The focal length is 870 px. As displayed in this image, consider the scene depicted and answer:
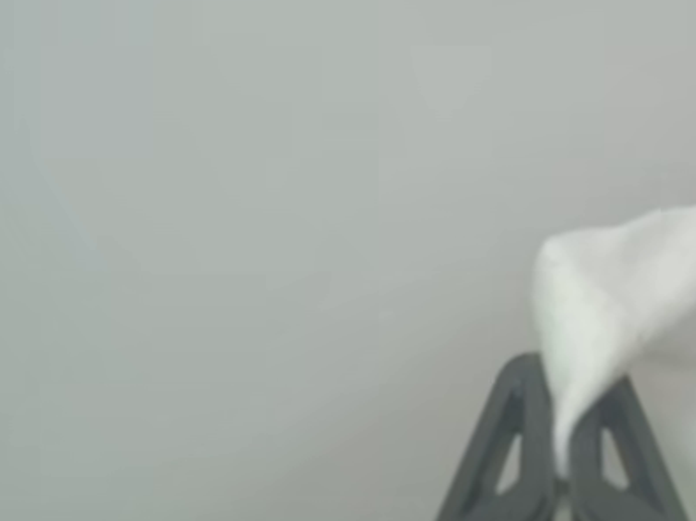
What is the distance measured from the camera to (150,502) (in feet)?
2.172

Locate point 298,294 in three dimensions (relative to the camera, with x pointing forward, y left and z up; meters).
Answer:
(0.617, 0.031, -0.023)

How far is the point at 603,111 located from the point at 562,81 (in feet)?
0.117

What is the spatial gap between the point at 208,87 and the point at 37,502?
0.311 m

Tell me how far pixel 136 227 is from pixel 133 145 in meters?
0.052

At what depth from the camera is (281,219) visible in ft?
1.968

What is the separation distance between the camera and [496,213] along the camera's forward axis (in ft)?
1.975

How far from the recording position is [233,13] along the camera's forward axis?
560 millimetres

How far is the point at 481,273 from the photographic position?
615 mm

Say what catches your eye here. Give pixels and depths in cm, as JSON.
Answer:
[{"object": "pale wall", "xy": [4, 150], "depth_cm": 58.4}]

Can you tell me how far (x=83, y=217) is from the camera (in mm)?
597

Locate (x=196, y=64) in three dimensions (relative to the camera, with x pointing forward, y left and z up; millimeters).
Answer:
(569, 86, 117)

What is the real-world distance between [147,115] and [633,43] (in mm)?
310

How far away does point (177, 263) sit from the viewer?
0.608 meters

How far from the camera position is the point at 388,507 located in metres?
0.672
